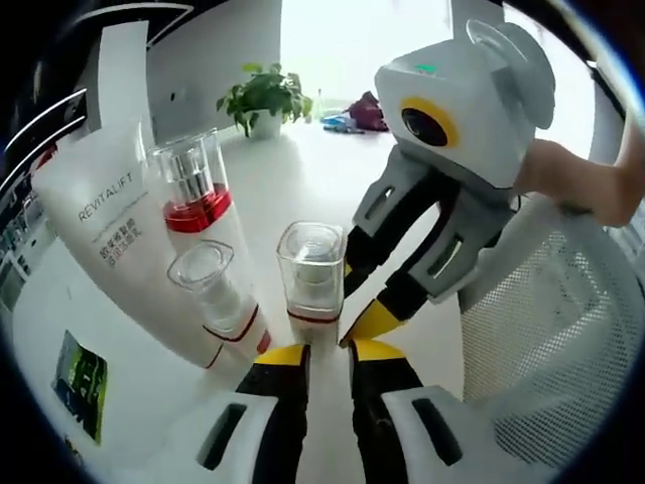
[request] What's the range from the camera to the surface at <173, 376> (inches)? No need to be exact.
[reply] 5 in
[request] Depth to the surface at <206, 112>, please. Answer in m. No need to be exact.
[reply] 2.10 m
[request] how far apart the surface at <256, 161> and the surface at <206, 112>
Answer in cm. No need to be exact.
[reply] 256 cm
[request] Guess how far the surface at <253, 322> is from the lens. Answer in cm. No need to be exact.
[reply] 11 cm
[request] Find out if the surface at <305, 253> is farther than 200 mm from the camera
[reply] no
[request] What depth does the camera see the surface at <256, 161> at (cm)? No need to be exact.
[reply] 54 cm
